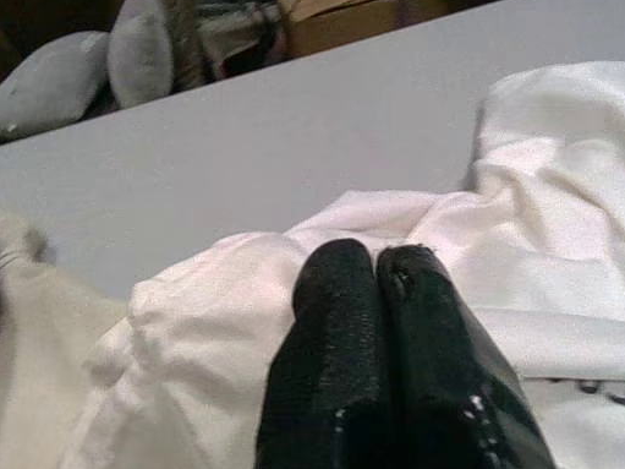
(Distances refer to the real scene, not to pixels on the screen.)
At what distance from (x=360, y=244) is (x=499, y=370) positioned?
1.56 inches

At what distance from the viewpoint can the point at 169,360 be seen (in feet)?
0.382

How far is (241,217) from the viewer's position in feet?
1.009

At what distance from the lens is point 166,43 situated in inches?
41.39

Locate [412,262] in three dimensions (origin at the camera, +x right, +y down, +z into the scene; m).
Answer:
(0.017, 0.005, 0.083)

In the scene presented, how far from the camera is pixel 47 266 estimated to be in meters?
0.288

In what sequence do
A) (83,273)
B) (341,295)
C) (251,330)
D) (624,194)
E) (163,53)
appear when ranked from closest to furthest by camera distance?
(341,295) < (251,330) < (624,194) < (83,273) < (163,53)

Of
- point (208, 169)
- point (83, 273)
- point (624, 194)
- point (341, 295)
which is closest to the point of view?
point (341, 295)

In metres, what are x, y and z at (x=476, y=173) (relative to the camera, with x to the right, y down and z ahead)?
(0.086, -0.032, 0.257)

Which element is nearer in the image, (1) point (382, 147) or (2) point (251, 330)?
(2) point (251, 330)

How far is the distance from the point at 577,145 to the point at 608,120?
0.018 m

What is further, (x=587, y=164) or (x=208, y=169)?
(x=208, y=169)

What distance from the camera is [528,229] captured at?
211 mm

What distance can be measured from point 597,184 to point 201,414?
202mm

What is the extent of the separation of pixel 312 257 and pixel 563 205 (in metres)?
0.166

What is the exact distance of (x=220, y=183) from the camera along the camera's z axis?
0.343m

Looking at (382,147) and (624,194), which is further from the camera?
(382,147)

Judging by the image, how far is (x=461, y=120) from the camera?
0.334 metres

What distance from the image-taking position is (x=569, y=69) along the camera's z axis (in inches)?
10.99

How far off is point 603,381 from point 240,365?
0.293 ft

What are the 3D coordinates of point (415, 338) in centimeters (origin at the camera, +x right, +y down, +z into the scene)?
(1.4, 1.4, 6.5)

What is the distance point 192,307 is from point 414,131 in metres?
0.256

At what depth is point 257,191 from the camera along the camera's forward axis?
1.068 ft
